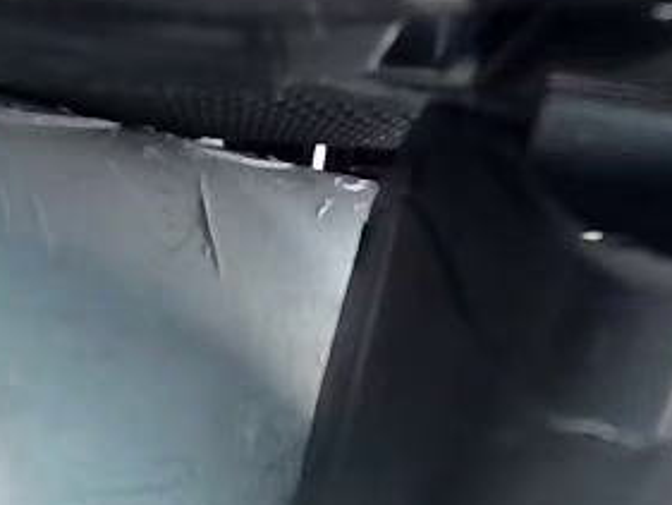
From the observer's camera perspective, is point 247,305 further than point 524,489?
Yes

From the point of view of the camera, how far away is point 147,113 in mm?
81

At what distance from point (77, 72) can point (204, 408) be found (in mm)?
38

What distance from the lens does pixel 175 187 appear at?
0.09 metres

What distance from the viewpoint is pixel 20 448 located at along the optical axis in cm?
7.3

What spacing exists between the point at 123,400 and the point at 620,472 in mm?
49

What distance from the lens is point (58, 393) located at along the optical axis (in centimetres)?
7.5

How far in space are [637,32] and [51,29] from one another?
4.9 centimetres

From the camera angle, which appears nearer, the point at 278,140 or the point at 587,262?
the point at 587,262

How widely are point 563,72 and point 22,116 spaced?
5.7cm

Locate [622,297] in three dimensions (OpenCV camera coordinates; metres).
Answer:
(0.020, 0.003, 0.054)

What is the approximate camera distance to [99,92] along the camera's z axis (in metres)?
0.07

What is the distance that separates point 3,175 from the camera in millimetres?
78

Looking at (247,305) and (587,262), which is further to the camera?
(247,305)

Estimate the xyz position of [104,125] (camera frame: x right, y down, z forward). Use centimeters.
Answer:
(-2.7, -1.5, 8.4)

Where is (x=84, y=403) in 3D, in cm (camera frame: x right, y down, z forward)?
(-2.7, 1.6, 7.6)

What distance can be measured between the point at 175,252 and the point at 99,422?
2.1 cm

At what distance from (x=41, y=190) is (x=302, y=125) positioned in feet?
0.10

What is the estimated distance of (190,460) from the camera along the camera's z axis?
0.08 m

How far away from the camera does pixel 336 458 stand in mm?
72

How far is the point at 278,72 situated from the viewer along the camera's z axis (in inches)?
2.59
